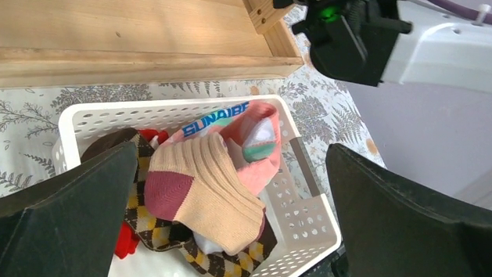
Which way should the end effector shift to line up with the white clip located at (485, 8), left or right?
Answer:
right
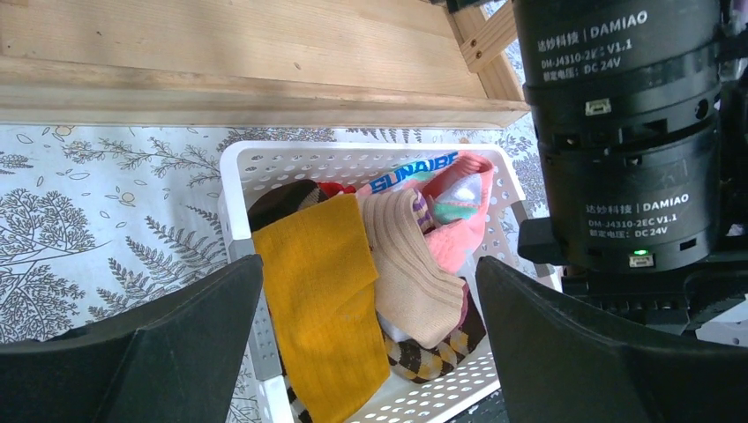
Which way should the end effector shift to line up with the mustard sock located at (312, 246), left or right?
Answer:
left
